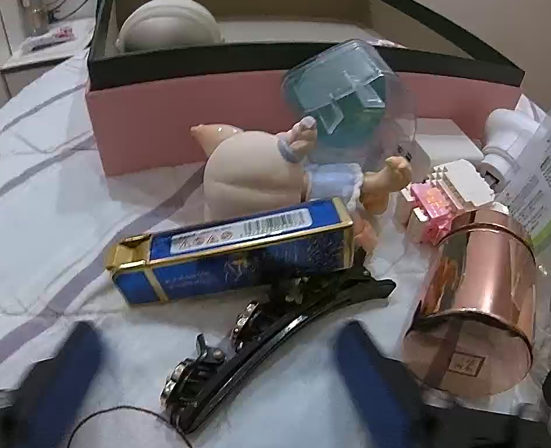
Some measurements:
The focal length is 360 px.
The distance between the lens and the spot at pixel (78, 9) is 104.5 centimetres.
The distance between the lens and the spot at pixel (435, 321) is 9.8 centimetres.
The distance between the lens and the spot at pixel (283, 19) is 32.9 centimetres.
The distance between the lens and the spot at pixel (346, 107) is 13.4 centimetres.
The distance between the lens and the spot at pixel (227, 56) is 13.6 centimetres.
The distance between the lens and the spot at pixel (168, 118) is 14.6 centimetres.
